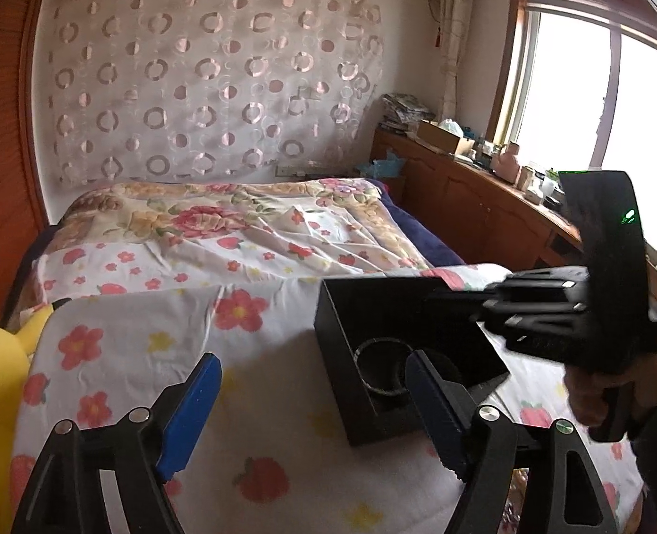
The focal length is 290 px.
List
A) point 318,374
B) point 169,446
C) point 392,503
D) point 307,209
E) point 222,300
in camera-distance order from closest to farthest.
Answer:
point 169,446, point 392,503, point 318,374, point 222,300, point 307,209

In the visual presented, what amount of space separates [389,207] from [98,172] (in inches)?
70.33

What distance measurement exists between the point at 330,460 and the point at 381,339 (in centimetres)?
11.9

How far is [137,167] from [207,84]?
27.09 inches

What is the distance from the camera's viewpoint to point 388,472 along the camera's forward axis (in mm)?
166

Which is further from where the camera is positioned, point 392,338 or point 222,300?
point 222,300

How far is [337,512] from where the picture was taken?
5.42 inches

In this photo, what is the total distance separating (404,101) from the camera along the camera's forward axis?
1899mm

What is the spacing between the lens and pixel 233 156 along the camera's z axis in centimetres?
177.8

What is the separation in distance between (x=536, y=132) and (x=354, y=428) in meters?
2.087

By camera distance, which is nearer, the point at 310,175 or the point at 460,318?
the point at 460,318

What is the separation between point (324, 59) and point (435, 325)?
1.952 m

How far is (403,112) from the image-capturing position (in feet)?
6.081

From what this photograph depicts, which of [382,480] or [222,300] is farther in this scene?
[222,300]

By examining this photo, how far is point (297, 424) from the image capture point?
0.625 ft

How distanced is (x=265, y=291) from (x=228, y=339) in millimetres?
75

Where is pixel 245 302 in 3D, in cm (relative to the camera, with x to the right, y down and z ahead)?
(-8.3, 3.6, 28.3)

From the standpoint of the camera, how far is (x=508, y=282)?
194 millimetres

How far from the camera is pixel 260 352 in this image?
23.8cm

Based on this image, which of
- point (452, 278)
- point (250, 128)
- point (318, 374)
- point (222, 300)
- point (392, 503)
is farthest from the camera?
point (250, 128)

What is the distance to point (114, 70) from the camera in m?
1.061

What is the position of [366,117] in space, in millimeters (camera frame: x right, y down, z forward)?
(291, -1122, 1971)

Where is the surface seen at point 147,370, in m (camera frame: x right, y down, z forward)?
(-0.149, 0.085, 0.195)
